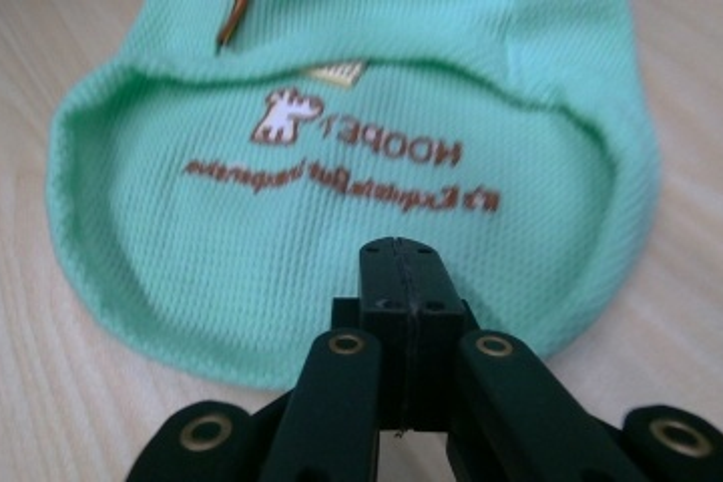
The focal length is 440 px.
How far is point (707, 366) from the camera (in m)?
0.104
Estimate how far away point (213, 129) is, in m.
0.145
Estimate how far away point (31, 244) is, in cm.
13.6
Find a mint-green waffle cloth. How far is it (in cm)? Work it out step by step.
Pixel: (237, 167)
Opposite edges: (47, 193), (655, 193)
Apparent size = 655 − 47 = 608 px
Physical size ≈ 18.2 cm
Depth = focal length × physical size / apparent size = 440 × 18.2 / 608 = 13.2 cm
